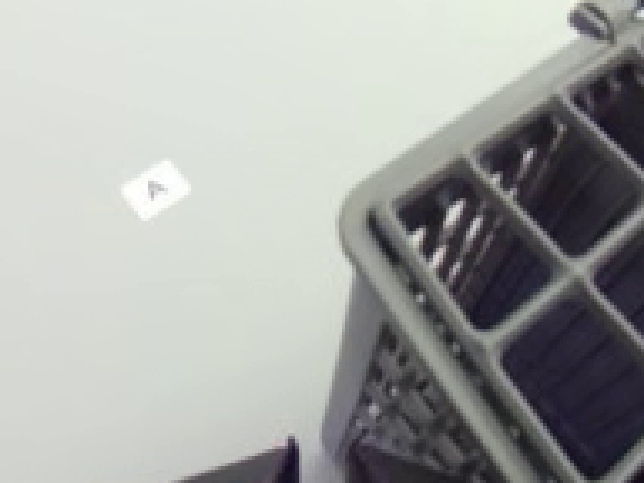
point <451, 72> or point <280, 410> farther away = point <451, 72>
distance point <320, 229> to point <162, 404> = 69mm
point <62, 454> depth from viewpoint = 195mm
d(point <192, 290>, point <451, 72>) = 114mm
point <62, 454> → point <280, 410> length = 62mm
